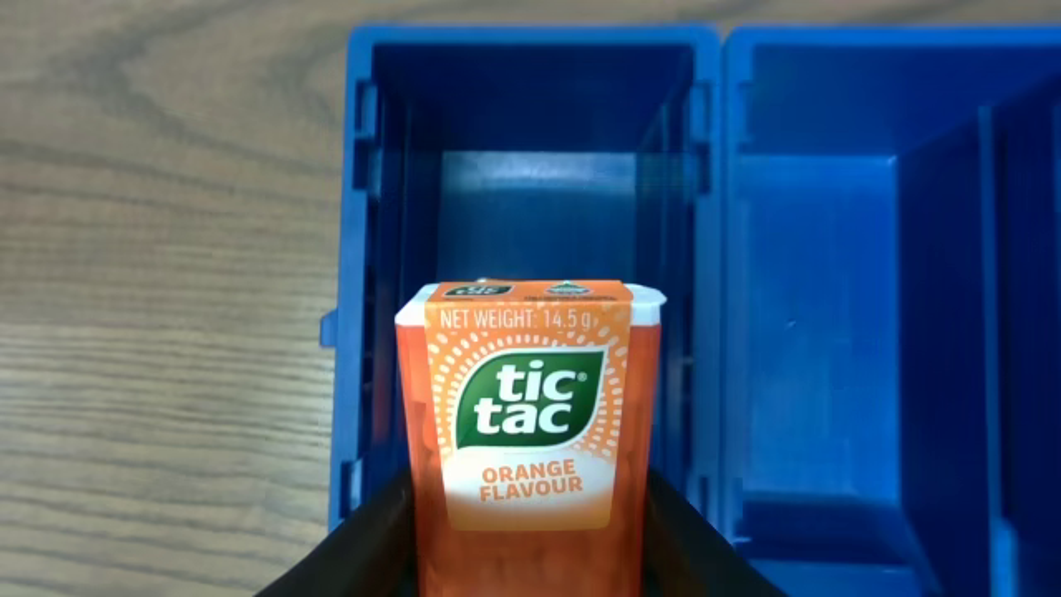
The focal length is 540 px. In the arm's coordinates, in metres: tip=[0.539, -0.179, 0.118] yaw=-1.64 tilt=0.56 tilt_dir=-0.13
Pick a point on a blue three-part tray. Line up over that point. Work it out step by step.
Blue three-part tray: at (531, 68)
Where the gripper would land: (520, 498)
Error right in the image ~ 0.000 m
Error up in the image ~ 0.106 m
Image right, in the arm's axes = (cos(yaw), sin(yaw)) = (cos(-1.64), sin(-1.64)) = (-0.069, -0.998)
Image up, in the arm's axes = (-sin(yaw), cos(yaw)) = (0.998, -0.069)
Move = error right * image right + error up * image up = 0.000 * (-0.069, -0.998) + 0.106 * (0.998, -0.069) = (0.106, -0.007) m
Goal = tip + move = (0.539, -0.179) + (0.106, -0.007) = (0.645, -0.186) m
Distance to move = sqrt(0.106**2 + (-0.007)**2) = 0.106 m
Lined up to begin with (within 0.02 m)? 0.106 >= 0.02, so no
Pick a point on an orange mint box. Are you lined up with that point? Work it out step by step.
Orange mint box: at (534, 422)
Where the gripper would land: (520, 498)
Error right in the image ~ 0.002 m
Error up in the image ~ 0.016 m
Image right, in the arm's axes = (cos(yaw), sin(yaw)) = (cos(-1.64), sin(-1.64)) = (-0.069, -0.998)
Image up, in the arm's axes = (-sin(yaw), cos(yaw)) = (0.998, -0.069)
Move = error right * image right + error up * image up = 0.002 * (-0.069, -0.998) + 0.016 * (0.998, -0.069) = (0.016, -0.003) m
Goal = tip + move = (0.539, -0.179) + (0.016, -0.003) = (0.555, -0.182) m
Distance to move = sqrt(0.016**2 + (-0.003)**2) = 0.016 m
Lined up (within 0.02 m)? 0.016 < 0.02, so yes
